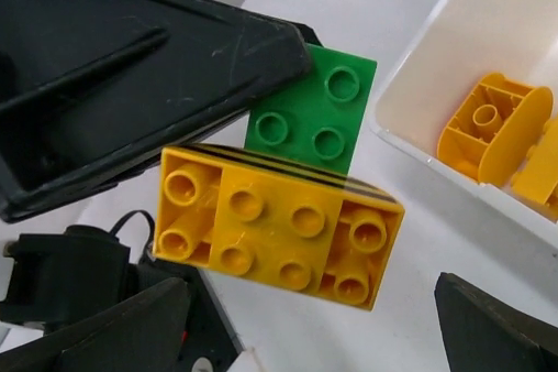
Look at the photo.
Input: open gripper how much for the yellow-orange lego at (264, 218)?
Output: roughly 3.3 cm
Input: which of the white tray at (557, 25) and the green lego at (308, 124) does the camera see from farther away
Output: the white tray
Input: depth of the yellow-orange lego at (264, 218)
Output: roughly 10.9 cm
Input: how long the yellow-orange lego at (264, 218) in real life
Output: roughly 6.1 cm
